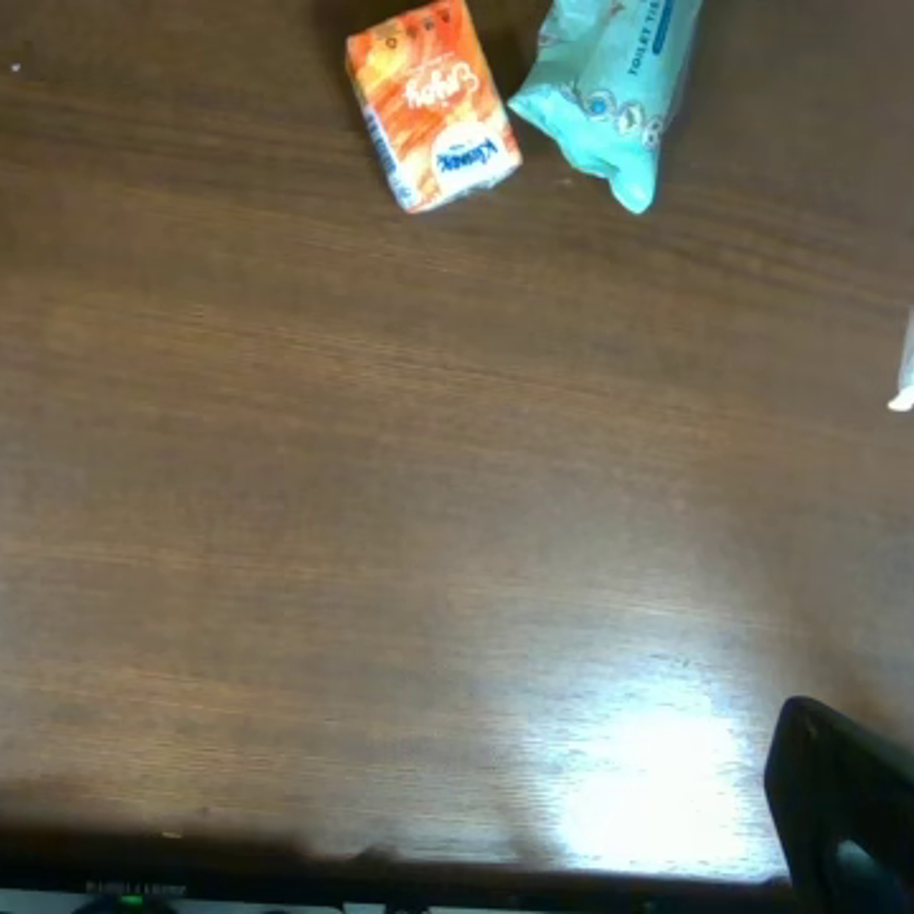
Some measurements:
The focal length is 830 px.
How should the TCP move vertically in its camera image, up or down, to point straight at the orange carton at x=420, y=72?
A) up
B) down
A) up
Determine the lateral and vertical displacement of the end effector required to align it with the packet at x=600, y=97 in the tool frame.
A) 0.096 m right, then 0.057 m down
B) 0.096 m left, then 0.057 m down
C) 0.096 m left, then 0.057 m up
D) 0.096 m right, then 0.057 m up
D) 0.096 m right, then 0.057 m up
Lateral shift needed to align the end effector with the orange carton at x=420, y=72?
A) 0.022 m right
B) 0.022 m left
A) 0.022 m right
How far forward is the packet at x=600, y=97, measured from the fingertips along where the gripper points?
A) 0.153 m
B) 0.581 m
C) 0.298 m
C) 0.298 m
